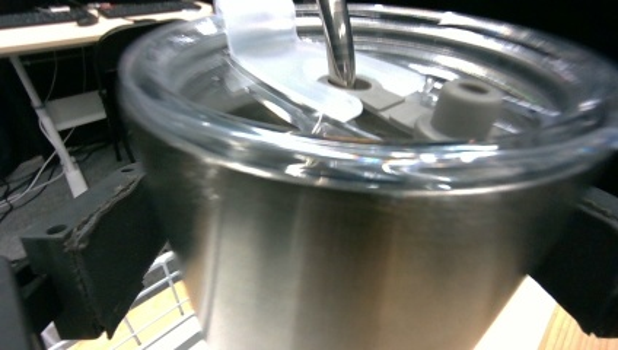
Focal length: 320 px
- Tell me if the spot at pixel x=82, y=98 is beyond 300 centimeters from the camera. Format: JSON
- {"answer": false}
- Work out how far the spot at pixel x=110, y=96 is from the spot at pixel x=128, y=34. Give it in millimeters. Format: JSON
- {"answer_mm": 300}
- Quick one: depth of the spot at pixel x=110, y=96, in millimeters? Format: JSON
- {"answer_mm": 1299}
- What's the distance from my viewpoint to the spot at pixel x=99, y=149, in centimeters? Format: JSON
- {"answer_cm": 185.5}
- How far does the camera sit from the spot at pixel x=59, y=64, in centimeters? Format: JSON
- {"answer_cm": 156.3}
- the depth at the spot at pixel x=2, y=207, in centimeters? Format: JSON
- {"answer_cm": 148.5}
